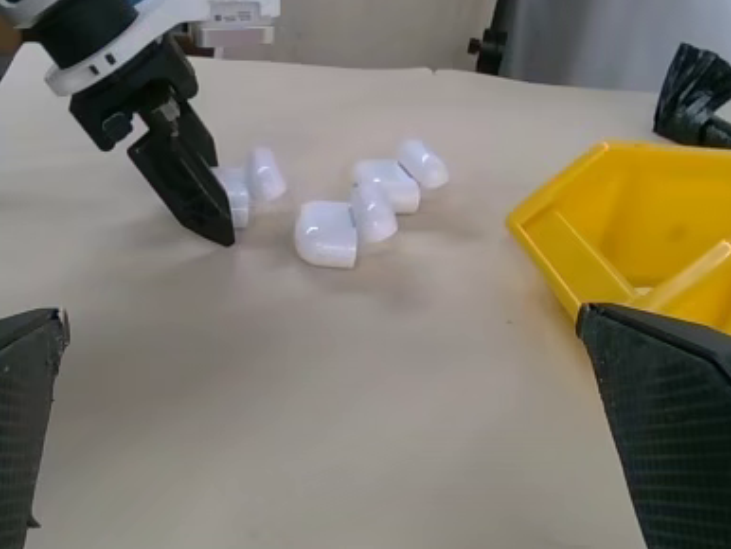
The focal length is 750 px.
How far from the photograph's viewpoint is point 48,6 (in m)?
0.32

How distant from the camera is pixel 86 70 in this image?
0.33m

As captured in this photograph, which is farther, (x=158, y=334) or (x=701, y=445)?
(x=158, y=334)

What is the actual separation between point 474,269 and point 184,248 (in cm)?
15.8

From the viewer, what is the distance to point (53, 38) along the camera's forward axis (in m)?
0.33

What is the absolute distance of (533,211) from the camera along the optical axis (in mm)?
407

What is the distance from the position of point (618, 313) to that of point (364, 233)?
0.29 meters

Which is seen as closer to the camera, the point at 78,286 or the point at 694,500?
the point at 694,500

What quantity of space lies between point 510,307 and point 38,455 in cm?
32.3

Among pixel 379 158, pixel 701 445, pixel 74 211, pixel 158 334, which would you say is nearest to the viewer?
pixel 701 445

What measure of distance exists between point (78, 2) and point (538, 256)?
25.1 cm

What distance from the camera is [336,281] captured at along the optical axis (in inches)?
15.14

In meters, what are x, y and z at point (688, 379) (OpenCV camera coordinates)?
(0.034, 0.011, 0.082)

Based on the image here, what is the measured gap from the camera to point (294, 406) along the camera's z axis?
0.969 feet

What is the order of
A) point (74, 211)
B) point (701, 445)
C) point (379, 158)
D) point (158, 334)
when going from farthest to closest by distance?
1. point (379, 158)
2. point (74, 211)
3. point (158, 334)
4. point (701, 445)

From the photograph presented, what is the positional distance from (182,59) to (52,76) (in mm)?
63

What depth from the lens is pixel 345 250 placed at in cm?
38.4

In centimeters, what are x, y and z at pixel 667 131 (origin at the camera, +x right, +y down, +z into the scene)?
(26.8, -12.8, 69.3)

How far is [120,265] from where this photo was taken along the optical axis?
0.36 metres

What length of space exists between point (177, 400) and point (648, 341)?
226 millimetres

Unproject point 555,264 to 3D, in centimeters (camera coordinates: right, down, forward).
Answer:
(9.2, -0.5, 37.8)

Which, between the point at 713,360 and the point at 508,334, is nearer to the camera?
the point at 713,360

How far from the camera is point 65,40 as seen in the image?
12.89 inches
